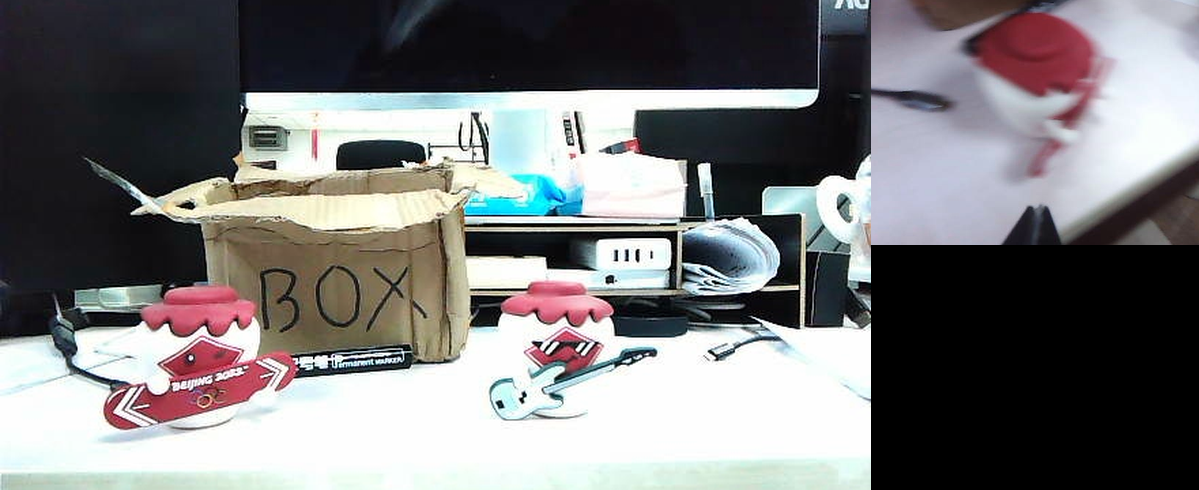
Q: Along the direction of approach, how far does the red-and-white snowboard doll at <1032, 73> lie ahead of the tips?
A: Approximately 0.08 m
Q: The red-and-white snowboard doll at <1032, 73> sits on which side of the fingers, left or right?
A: Left
